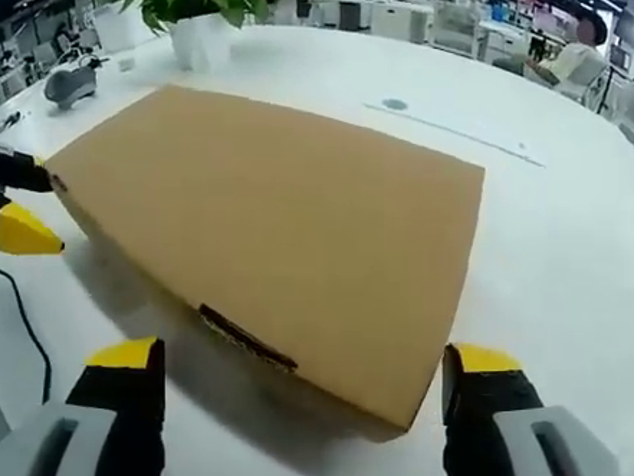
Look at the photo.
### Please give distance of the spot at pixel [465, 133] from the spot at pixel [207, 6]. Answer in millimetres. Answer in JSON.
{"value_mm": 545}

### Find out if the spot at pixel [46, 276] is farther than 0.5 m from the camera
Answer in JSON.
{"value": false}

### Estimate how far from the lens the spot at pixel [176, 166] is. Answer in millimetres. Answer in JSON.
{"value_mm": 149}

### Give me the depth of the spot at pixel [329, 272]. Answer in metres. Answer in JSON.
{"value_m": 0.106}

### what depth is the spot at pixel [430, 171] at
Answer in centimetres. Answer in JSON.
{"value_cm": 14.6}

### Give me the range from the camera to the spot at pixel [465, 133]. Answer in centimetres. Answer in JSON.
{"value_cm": 38.0}

